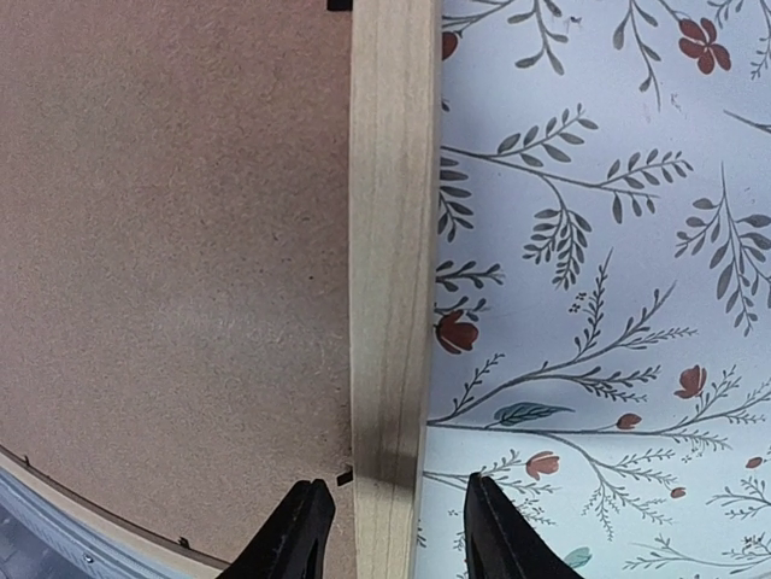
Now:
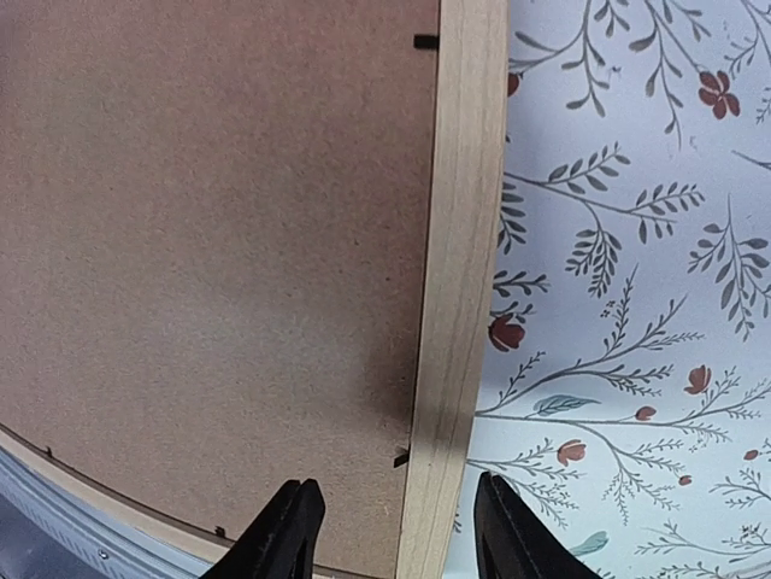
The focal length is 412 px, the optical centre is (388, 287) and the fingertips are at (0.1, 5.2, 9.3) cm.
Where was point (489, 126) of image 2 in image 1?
[413, 90]
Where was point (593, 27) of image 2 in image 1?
out of view
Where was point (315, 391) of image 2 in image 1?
[249, 401]
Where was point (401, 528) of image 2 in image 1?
[356, 548]
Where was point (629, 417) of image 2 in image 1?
[609, 426]
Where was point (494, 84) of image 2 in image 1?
[418, 41]
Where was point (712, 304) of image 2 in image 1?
[706, 294]
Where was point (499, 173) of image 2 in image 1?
[428, 146]
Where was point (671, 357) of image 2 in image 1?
[657, 357]
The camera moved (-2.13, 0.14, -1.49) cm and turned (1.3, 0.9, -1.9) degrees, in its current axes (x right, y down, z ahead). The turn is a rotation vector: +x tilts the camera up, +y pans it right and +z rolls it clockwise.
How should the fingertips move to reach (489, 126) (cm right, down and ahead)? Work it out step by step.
In image 1: (413, 90)
Lens distortion: too large to triangulate
Depth ≈ 9.7 cm
Right of the camera ≈ 2.6 cm
Down from the camera ≈ -4.1 cm
From the fingertips = (right, down, depth) − fingertips = (2.6, -4.1, 9.7) − (0.1, 5.2, 9.3) = (2.5, -9.3, 0.4) cm
Between the fingers? no
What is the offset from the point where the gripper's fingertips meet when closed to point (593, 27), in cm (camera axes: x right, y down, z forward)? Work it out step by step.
In image 1: out of view, so can't triangulate
Depth ≈ 10.4 cm
Right of the camera ≈ 6.7 cm
Down from the camera ≈ -8.5 cm
From the fingertips = (right, down, depth) − fingertips = (6.7, -8.5, 10.4) − (0.1, 5.2, 9.3) = (6.6, -13.7, 1.1) cm
Between the fingers? no
